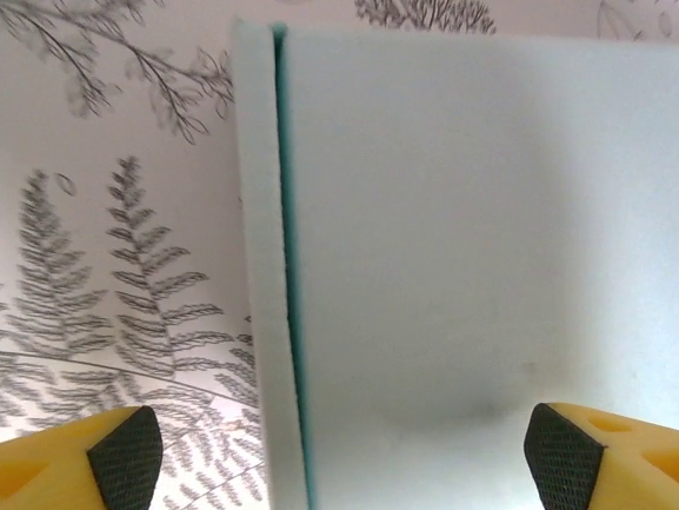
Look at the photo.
Is it the case that the point at (24,474) is closer to the camera than the point at (184,494)? Yes or no? -> yes
Okay, the point at (118,458) versus the point at (224,238): which one's closer to the camera? -> point at (118,458)
how far apart the point at (173,257) and the point at (19,40)
[inches] Number only. -> 2.3
What's the z-distance of the point at (521,32) from the camera in inches? Number only. -> 5.3
How far is it from the point at (118,458) over to the point at (224,238) in inches? Number only. -> 2.2
From this vantage point, how far off is the point at (173,257) in inches? Number only. -> 4.5
Guess how far the point at (19,40) is from the lens. [inches] Number only. -> 3.9
